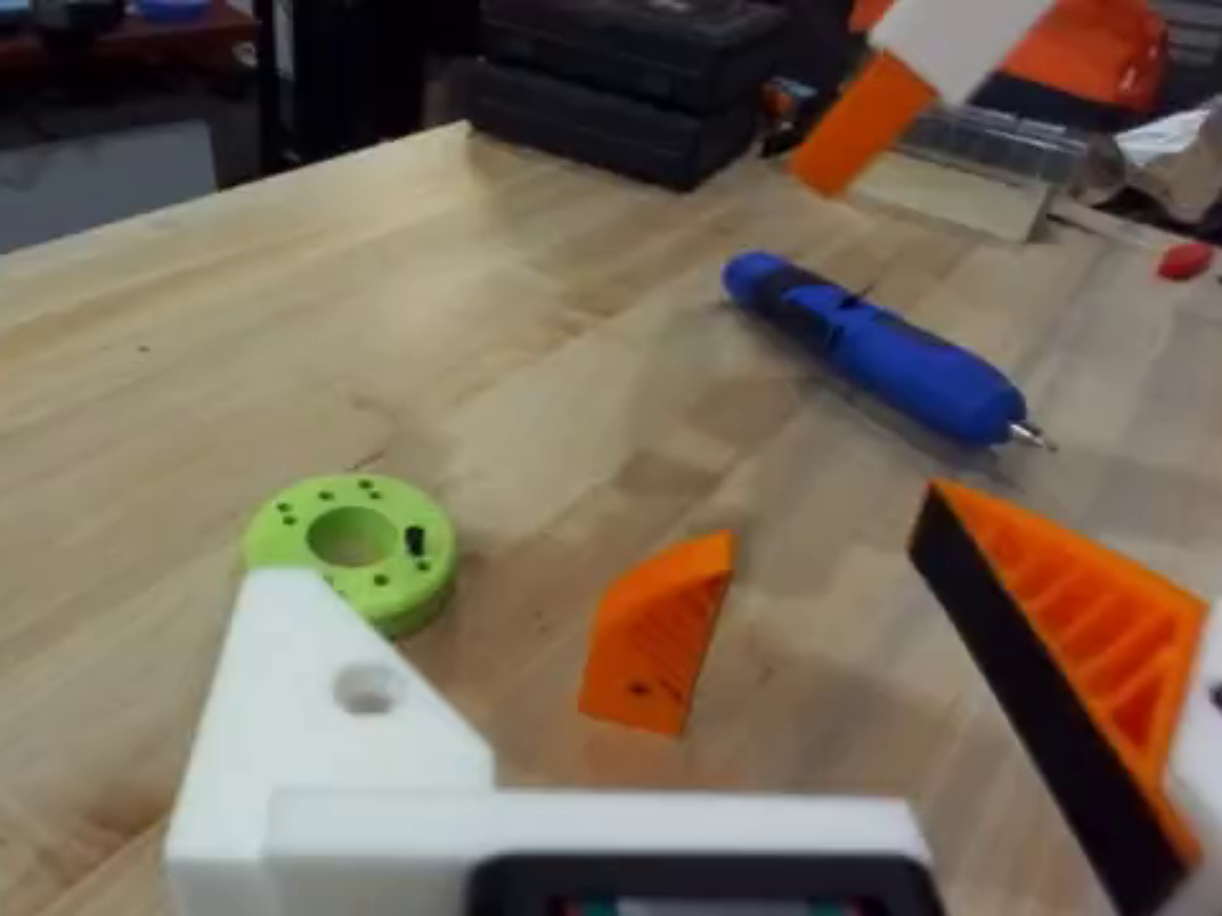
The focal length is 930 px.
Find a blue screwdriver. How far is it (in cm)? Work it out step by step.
Pixel: (940, 385)
Opposite edges: (871, 389), (907, 325)
Size in the image = sqrt((907 - 871)^2 + (389 - 325)^2) = 73 px
Actual size: about 4.1 cm
Distance from the camera = focal length * actual size / size in the image = 930 * 4.1 / 73 = 52.2 cm
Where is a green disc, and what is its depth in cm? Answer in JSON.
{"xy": [352, 525], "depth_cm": 40.7}
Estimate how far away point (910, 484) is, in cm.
48.6
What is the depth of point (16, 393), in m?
0.483
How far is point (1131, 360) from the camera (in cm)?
61.7
